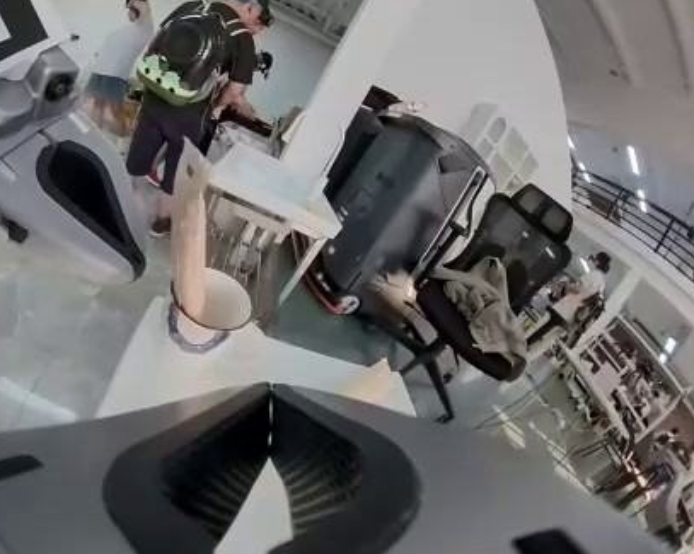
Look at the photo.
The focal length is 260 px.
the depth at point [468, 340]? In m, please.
1.031
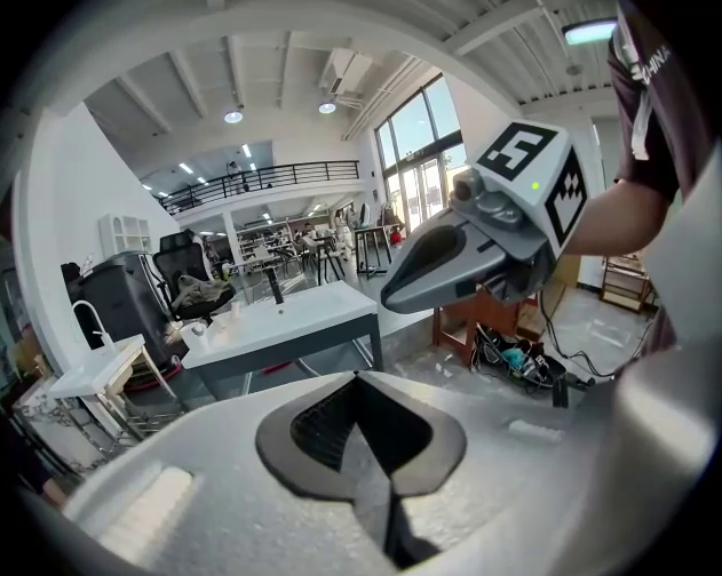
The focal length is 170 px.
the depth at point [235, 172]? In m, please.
4.612
